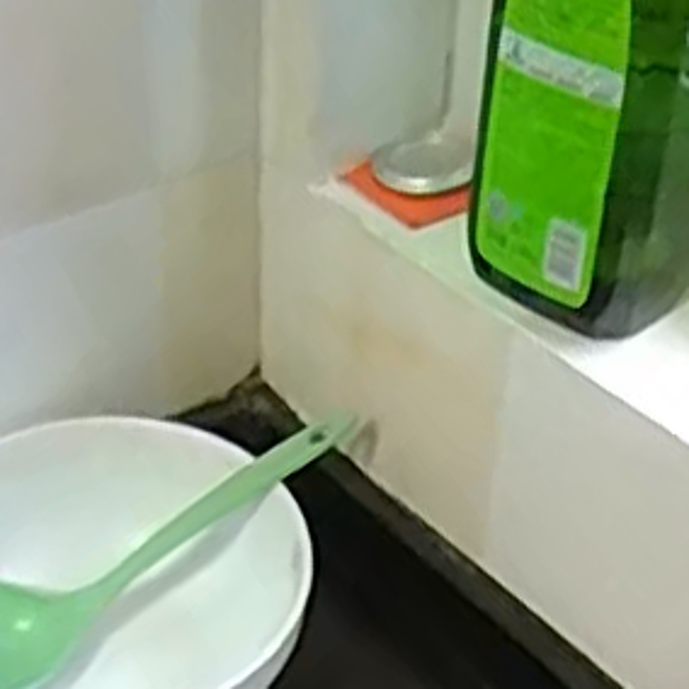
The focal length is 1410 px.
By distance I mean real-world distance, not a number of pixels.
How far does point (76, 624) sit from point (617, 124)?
0.355 m

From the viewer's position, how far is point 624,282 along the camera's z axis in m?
0.595

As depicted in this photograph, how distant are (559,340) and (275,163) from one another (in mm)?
189

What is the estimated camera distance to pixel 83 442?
732 mm

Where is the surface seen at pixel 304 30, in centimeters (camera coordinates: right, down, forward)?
(-1.9, -15.3, 67.6)

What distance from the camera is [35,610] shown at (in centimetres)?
69.4

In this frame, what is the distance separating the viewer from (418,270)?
66.8 centimetres

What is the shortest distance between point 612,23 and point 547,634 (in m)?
0.307

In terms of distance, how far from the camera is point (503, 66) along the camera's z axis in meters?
0.572

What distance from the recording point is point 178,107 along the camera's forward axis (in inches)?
27.82

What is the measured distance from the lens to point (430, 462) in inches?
28.55

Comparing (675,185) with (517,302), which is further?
(517,302)

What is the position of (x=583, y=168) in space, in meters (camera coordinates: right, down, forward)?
(0.096, -0.071, 0.566)

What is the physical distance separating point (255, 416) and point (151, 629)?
148mm

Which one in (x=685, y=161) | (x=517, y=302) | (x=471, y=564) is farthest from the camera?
(x=471, y=564)

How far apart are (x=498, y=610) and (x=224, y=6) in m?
0.326

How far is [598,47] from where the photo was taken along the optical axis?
53.7 centimetres

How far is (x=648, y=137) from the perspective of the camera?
553 mm

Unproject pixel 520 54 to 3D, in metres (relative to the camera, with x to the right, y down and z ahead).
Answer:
(0.071, -0.117, 0.565)

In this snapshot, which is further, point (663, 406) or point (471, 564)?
point (471, 564)

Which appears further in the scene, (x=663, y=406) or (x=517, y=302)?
(x=517, y=302)

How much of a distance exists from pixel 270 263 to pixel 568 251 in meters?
0.219

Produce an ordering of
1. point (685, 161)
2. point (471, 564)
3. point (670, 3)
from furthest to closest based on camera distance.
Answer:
1. point (471, 564)
2. point (685, 161)
3. point (670, 3)
